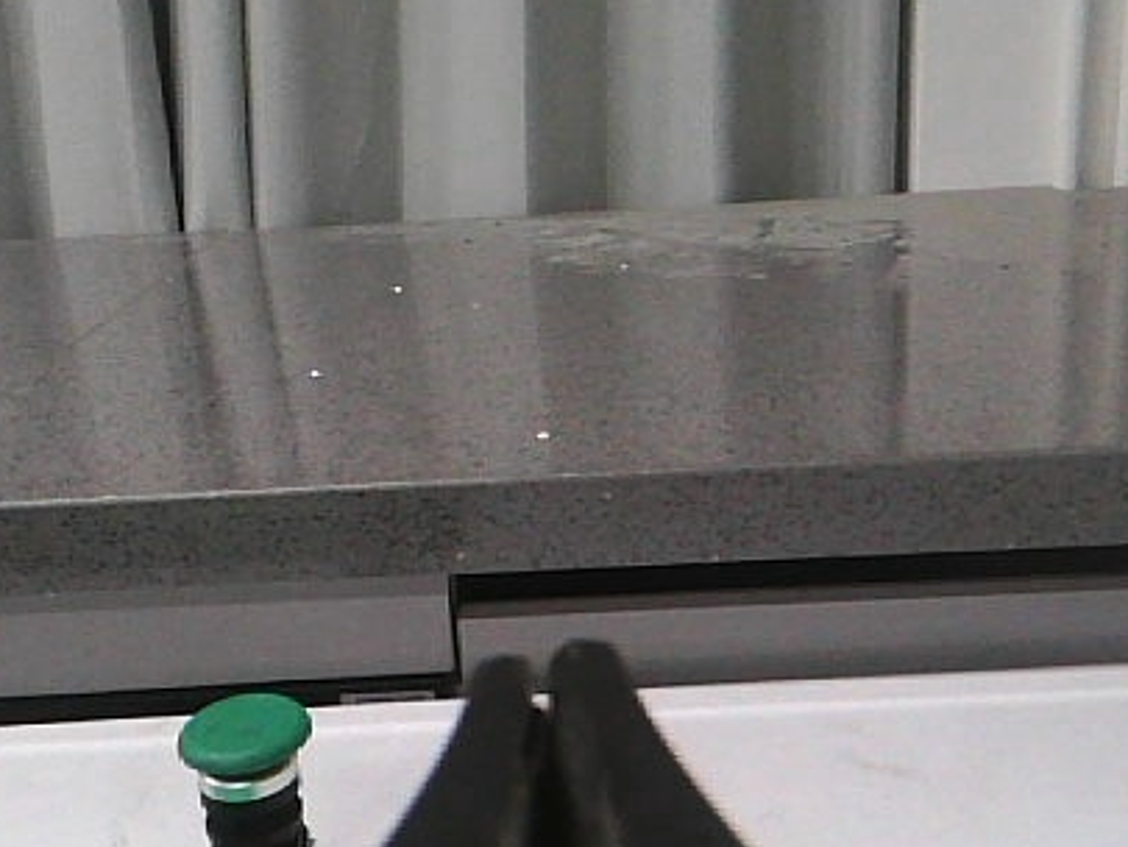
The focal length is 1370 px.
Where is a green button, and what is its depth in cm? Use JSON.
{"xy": [246, 734], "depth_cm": 40.2}
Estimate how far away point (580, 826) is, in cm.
8.6
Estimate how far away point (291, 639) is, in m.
0.560
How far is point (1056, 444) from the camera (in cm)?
53.6
